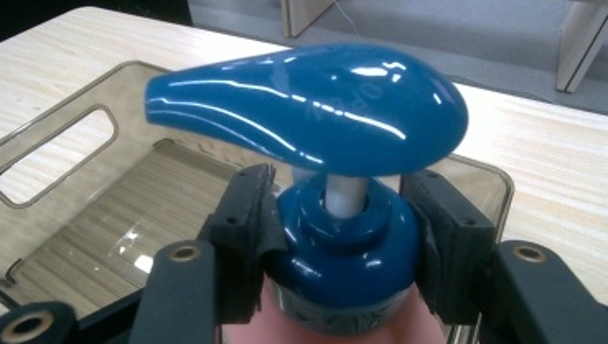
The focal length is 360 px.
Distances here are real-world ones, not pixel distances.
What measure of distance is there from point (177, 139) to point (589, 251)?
1.012ft

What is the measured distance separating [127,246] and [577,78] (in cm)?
164.9

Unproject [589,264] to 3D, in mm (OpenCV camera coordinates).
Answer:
(173, 56, 218)

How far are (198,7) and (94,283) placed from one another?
2.25 meters

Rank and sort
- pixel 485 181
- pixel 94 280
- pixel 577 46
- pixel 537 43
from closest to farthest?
pixel 485 181 → pixel 94 280 → pixel 577 46 → pixel 537 43

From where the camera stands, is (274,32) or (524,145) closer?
(524,145)

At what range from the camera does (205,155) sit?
29.7 centimetres

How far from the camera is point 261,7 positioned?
2.08 meters

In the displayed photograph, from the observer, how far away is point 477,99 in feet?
1.09

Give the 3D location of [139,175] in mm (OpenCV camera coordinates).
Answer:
(-132, 3, 285)

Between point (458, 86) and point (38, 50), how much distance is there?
50.1cm

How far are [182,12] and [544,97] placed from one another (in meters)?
1.43

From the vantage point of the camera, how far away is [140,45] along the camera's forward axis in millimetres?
442

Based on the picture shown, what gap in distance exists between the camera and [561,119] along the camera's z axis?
31.0 centimetres

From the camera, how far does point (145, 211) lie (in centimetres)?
26.1

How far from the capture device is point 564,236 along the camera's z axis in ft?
0.76

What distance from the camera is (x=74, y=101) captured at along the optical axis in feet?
0.77

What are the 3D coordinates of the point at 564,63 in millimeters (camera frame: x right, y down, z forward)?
(1031, -431, 1411)

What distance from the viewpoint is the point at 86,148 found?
12.35 inches

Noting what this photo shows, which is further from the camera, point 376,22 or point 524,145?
point 376,22

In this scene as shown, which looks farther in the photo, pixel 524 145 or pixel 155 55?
pixel 155 55

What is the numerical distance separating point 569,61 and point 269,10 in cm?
147.9

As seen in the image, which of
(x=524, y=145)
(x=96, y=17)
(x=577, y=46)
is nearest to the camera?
(x=524, y=145)
